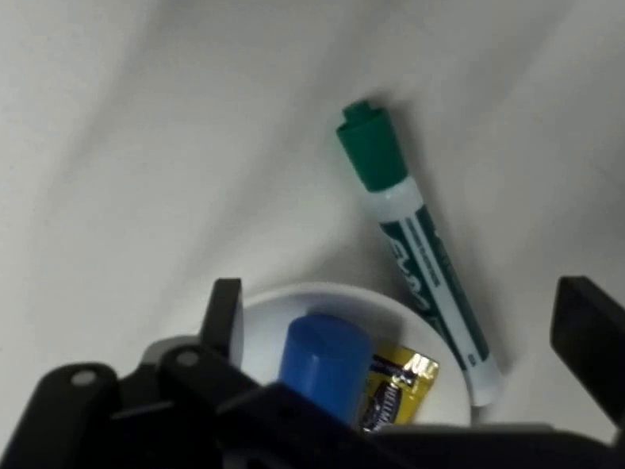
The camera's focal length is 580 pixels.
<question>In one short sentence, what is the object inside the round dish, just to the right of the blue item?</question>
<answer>It is a small, shiny gold and black wrapped item, like a candy.</answer>
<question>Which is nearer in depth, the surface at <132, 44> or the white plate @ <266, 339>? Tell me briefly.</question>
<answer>Going with the surface at <132, 44>.</answer>
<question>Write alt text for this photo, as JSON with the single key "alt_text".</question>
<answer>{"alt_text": "A robot gripper's view of a green and white marker on a pale surface, beside a round white dish holding a blue object and a gold wrapped item."}</answer>
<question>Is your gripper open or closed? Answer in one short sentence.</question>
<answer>My gripper is open.</answer>
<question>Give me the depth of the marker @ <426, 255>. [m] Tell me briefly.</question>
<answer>Somewhere near 0.200 m.</answer>
